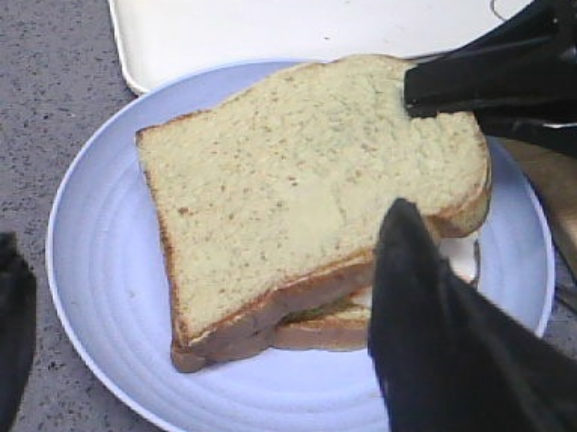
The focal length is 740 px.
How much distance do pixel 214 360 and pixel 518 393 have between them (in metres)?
0.245

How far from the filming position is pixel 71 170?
34.8cm

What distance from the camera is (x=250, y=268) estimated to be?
0.304 metres

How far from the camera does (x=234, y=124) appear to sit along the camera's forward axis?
34.5 cm

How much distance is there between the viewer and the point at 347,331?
1.045 ft

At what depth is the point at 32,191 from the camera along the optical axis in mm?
383

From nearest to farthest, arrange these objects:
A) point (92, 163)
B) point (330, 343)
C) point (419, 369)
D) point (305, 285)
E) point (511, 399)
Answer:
point (511, 399) → point (419, 369) → point (305, 285) → point (330, 343) → point (92, 163)

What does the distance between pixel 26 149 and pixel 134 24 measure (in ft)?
0.414

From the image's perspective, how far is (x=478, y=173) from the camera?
11.87 inches

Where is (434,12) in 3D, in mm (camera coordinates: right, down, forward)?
(98, -136, 496)

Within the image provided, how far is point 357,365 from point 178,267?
0.282ft

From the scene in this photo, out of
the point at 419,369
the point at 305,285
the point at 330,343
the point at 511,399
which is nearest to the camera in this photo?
the point at 511,399

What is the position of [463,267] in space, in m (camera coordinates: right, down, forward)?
(0.077, 0.022, 0.344)

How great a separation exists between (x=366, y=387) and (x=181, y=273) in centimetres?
8.9

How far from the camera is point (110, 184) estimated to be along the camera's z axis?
36.9 cm

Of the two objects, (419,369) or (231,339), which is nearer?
(419,369)

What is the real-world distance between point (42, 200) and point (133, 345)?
0.349 ft

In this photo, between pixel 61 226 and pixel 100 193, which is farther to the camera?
pixel 100 193

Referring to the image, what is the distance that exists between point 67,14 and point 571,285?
13.76 inches

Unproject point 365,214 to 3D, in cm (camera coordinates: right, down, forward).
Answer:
(3.1, -0.1, 30.5)

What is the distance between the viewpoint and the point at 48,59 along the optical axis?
0.454 metres

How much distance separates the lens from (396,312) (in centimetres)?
10.9

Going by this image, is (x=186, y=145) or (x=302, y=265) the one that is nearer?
(x=302, y=265)
